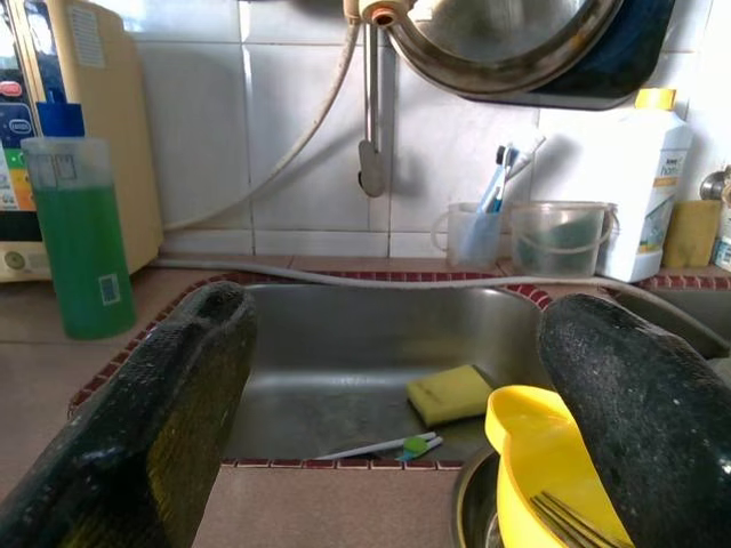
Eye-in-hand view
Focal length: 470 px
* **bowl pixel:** (537, 468)
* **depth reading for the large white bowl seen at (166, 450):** not found
